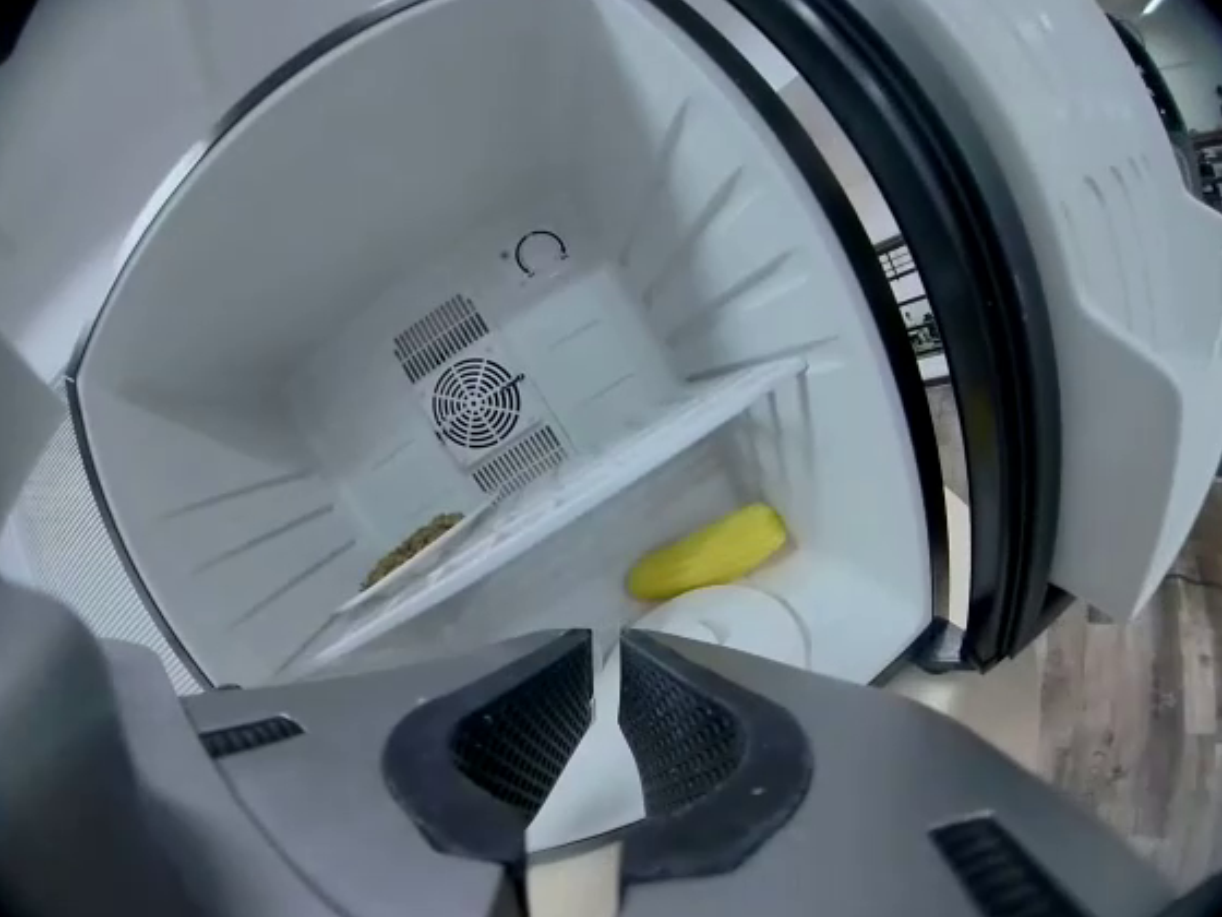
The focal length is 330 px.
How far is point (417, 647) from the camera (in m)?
0.268
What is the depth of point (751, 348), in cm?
17.4
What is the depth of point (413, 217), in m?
0.190
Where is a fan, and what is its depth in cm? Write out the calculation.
Pixel: (474, 396)
Edge pixels: (456, 443), (496, 363)
Size in the image = √((496 − 456)² + (443 − 363)²) = 89 px
True size ≈ 8.1 cm
Distance = focal length × true size ÷ size in the image = 330 × 8.1 ÷ 89 = 30.0 cm
